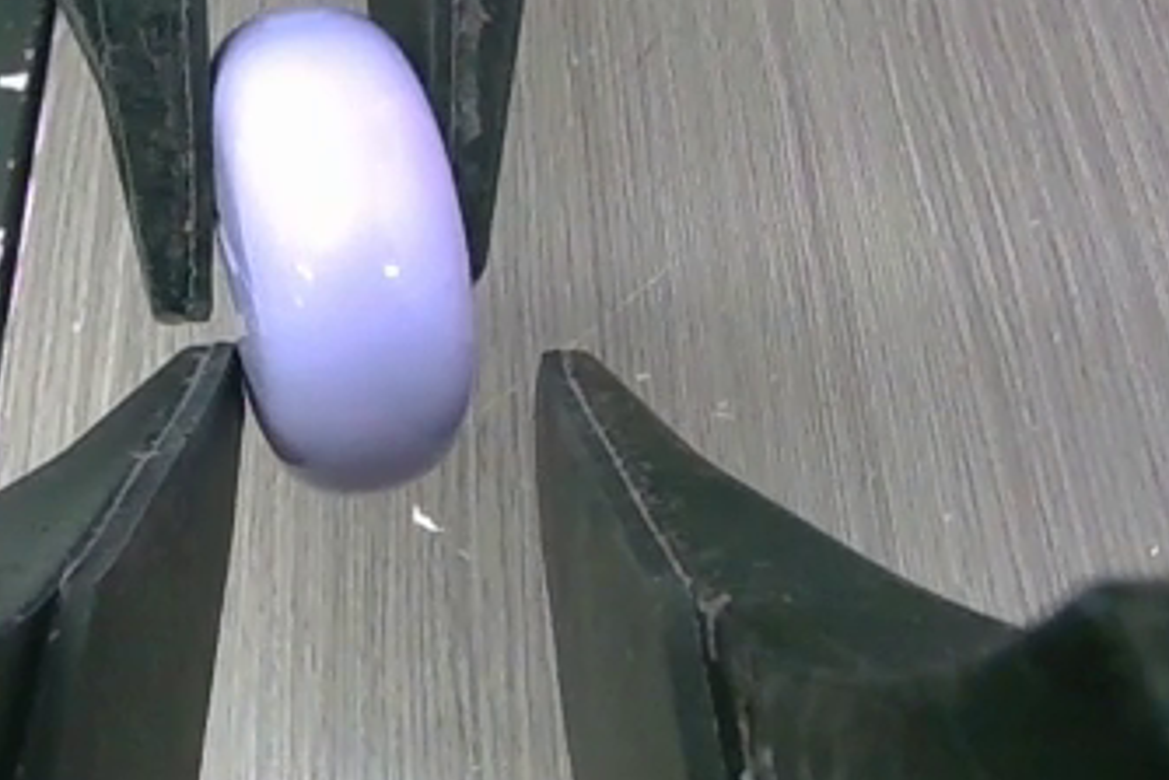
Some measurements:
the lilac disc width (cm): 2.1
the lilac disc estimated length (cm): 4.5
